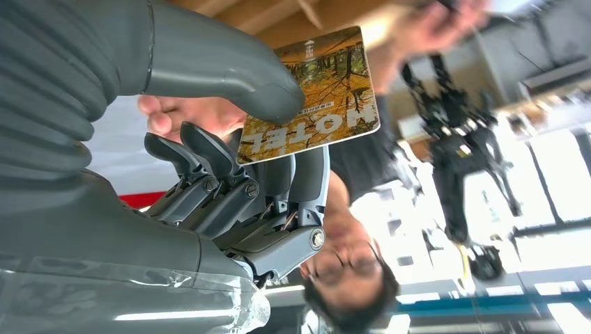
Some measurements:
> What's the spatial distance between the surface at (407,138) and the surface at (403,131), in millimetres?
Just about 56 millimetres.
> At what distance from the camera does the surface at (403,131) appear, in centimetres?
Roughly 233.5 centimetres from the viewpoint.
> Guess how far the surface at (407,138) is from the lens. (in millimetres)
Roughly 2325 millimetres.
